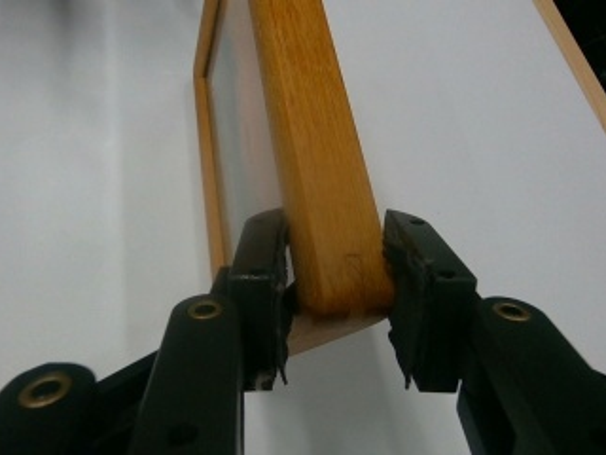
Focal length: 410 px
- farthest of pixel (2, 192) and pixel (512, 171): pixel (512, 171)
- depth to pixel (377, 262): 9 centimeters
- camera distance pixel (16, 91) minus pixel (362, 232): 12 centimeters
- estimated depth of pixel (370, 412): 20 centimeters
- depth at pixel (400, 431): 20 centimeters
